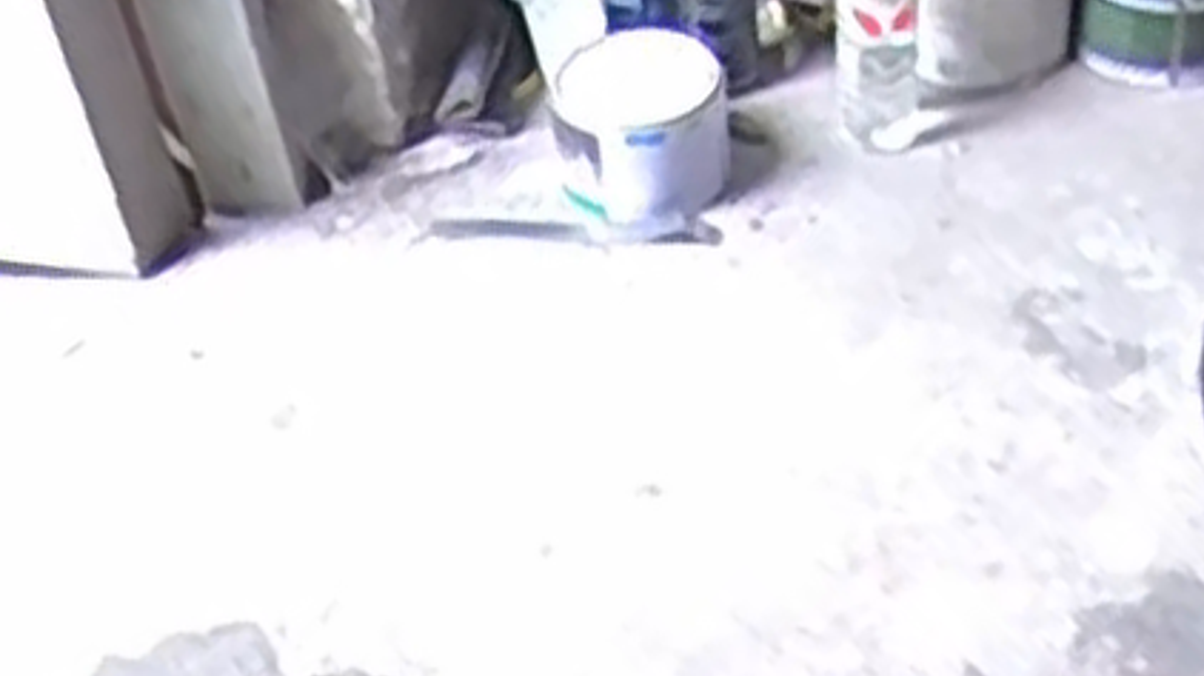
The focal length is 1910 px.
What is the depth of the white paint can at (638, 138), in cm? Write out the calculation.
Endpoints: (638, 28), (638, 227)
Actual size ≈ 15.3 cm
Apparent size = 227 - 28 = 199 px
Depth = focal length × actual size / apparent size = 1910 × 15.3 / 199 = 146.8 cm
